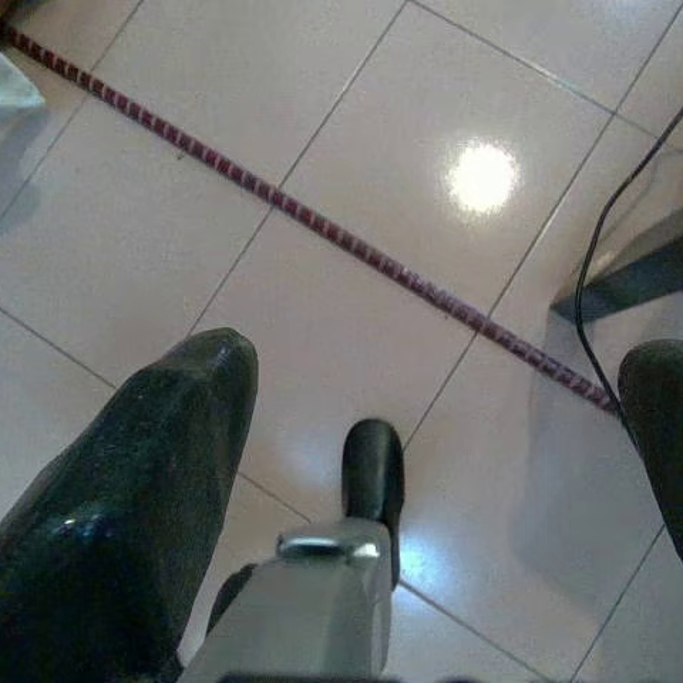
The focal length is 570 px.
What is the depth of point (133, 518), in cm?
6.1
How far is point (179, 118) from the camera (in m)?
0.709
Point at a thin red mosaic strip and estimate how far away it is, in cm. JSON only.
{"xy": [316, 228], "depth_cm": 68.5}
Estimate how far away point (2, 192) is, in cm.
71.9
